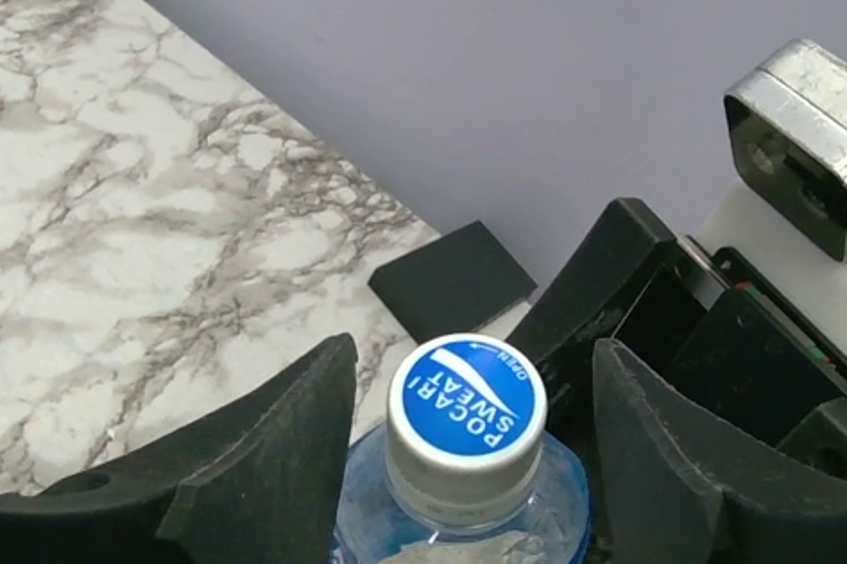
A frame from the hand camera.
How far is the bottle from the end of the gripper fingers (centimetres)? Digits only.
3.6

Is the white cap positioned less than 1 centimeter from the arm's fingertips? (yes/no)
No.

